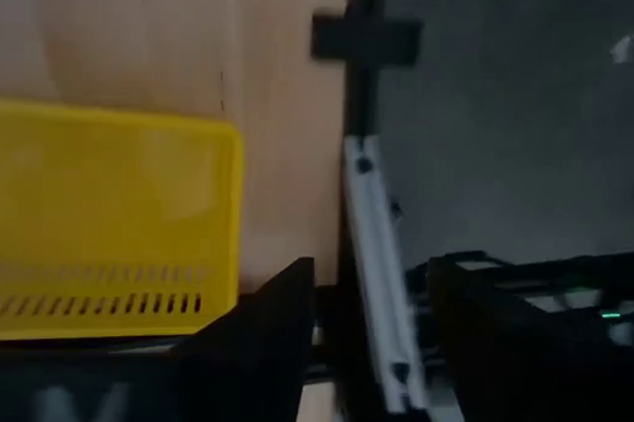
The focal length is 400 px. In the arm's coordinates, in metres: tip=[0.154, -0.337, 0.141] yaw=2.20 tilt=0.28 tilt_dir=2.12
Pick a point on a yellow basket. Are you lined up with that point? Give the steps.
Yellow basket: at (81, 216)
Where the gripper would land: (291, 154)
Error right in the picture ≈ -0.122 m
Error up in the picture ≈ -0.029 m
Picture right, in the arm's axes = (cos(yaw), sin(yaw)) = (cos(2.20), sin(2.20)) = (-0.589, 0.808)
Picture up, in the arm's axes = (-sin(yaw), cos(yaw)) = (-0.808, -0.589)
Move = error right × picture right + error up × picture up = -0.122 × (-0.589, 0.808) + (-0.029) × (-0.808, -0.589) = (0.095, -0.081) m
Target = tip + move = (0.154, -0.337) + (0.095, -0.081) = (0.249, -0.418) m
Distance to move = √(0.095² + (-0.081)²) = 0.125 m
Lined up (within 0.02 m)? 0.125 ≥ 0.02, so no
